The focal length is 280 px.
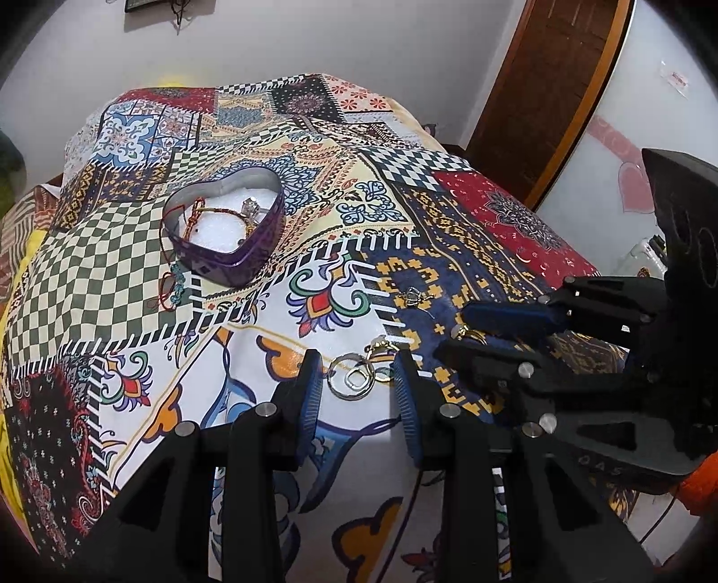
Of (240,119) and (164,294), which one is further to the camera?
(240,119)

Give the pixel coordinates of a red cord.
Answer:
[168, 280]

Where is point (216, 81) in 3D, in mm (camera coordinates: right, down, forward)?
(-651, -943, 856)

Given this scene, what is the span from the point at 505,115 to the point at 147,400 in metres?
2.200

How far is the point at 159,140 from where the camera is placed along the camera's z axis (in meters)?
0.312

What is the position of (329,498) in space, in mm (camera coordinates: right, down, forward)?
(-11, 76, 79)

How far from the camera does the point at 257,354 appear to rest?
0.124 metres

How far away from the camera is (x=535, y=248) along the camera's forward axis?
232mm

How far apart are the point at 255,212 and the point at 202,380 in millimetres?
121

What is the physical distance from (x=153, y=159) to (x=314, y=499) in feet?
1.513

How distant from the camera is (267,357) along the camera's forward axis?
0.122m

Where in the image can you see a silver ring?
[352, 381]

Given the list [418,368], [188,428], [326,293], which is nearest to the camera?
[188,428]

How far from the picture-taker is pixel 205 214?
183mm

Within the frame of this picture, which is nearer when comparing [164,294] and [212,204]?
[164,294]

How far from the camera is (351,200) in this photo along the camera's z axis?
20.0cm

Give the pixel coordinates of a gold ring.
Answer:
(382,348)

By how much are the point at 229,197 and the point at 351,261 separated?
0.122m

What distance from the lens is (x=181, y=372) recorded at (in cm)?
13.3

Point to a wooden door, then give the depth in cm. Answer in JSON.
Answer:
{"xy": [552, 90], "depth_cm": 106.7}

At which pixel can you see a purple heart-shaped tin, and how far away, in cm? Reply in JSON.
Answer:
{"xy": [227, 224], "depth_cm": 18.2}

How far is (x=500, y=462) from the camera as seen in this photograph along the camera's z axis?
6.1 centimetres
